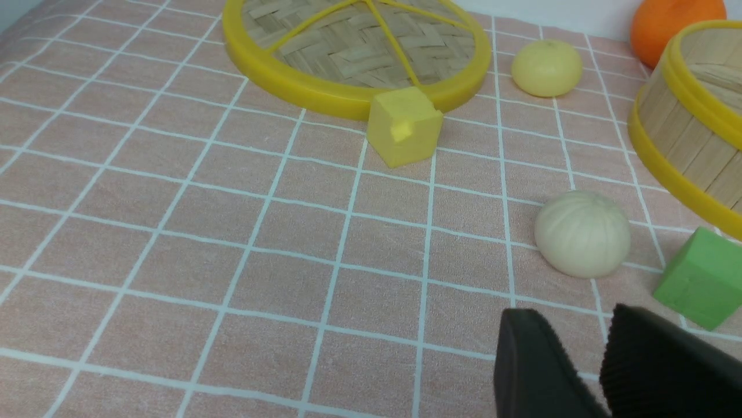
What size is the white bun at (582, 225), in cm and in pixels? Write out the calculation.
True size ≈ 5.4 cm
Edges: (582, 190), (582, 278)
Apparent size = 278 - 190 = 88 px
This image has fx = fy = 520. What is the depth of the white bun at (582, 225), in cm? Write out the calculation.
Depth = focal length × true size / apparent size = 520 × 5.4 / 88 = 31.9 cm
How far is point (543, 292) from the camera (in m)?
0.316
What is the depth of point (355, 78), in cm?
40.4
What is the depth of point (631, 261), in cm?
35.2
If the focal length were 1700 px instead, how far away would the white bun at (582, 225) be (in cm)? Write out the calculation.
Depth = focal length × true size / apparent size = 1700 × 5.4 / 88 = 104.3 cm
